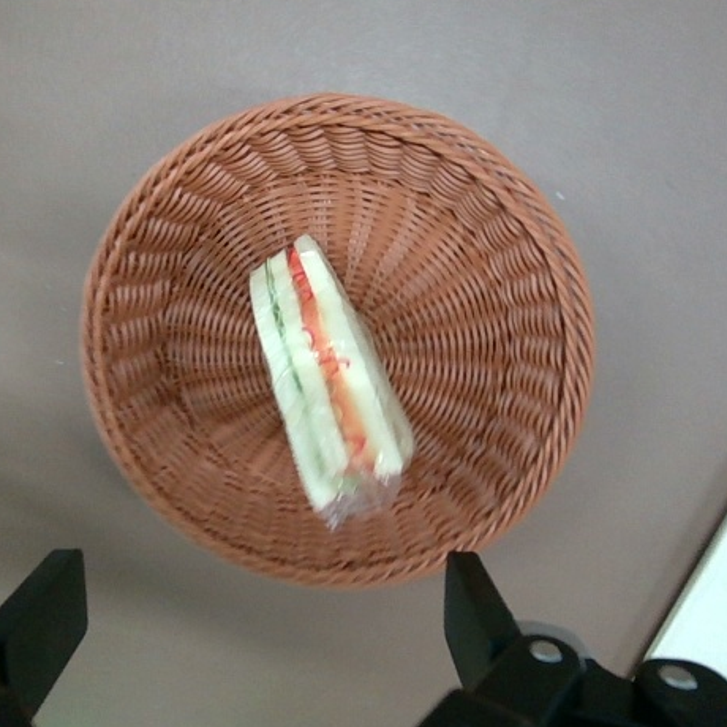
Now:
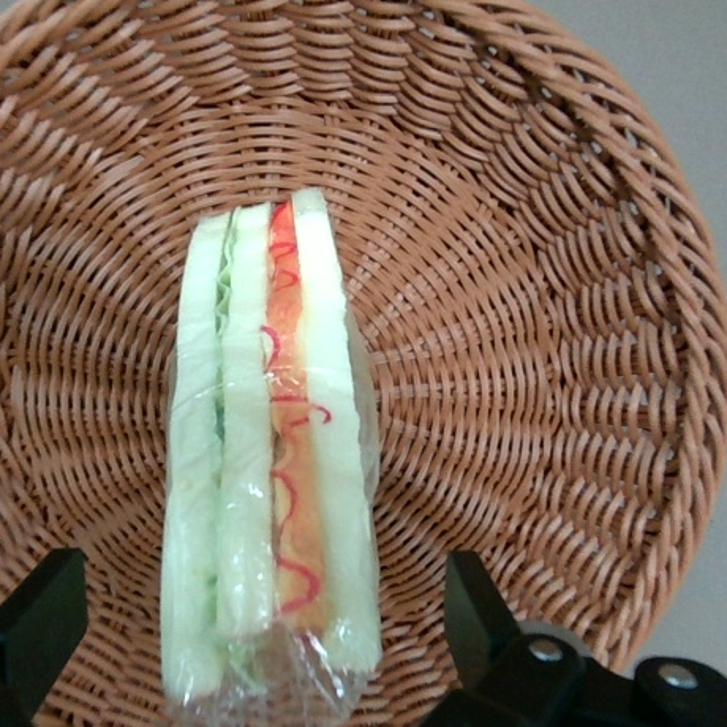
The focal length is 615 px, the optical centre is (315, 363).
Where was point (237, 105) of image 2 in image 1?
[245, 197]
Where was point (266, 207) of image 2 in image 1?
[282, 256]
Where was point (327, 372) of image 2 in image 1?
[341, 340]
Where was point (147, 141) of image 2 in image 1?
[204, 237]
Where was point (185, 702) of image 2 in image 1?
[323, 508]
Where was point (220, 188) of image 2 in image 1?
[253, 248]
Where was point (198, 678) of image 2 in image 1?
[324, 497]
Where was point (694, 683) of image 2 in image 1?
on the gripper
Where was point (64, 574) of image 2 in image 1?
on the gripper
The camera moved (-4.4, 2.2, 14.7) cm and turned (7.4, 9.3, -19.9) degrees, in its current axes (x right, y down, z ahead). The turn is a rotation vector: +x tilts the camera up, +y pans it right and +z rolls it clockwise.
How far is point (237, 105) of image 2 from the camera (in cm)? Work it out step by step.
In image 1: (245, 197)
Lens distortion: small
With the camera's turn undone = (245, 197) rotated by (-7.4, -9.3, 19.9) degrees = (194, 245)
Parallax in y = 245 - 105 = 140 px
Pixels from centre = 245 - 363 = -118 px
Depth = (focal length * move down - pixels from centre * move ahead) / parallax = (615 * 2.2 - (-118) * 14.7) / 140 = (1353 - (-1734.6)) / 140 = 3087.6 / 140 = 22.1 cm
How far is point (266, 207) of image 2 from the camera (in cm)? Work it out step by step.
In image 1: (282, 256)
Lens distortion: small
With the camera's turn undone = (282, 256) rotated by (-7.4, -9.3, 19.9) degrees = (209, 312)
Parallax in y = 312 - 207 = 105 px
Pixels from centre = 312 - 363 = -51 px
Depth = (focal length * move down - pixels from centre * move ahead) / parallax = (615 * 2.2 - (-51) * 14.7) / 105 = (1353 - (-749.7)) / 105 = 2102.7 / 105 = 20.0 cm
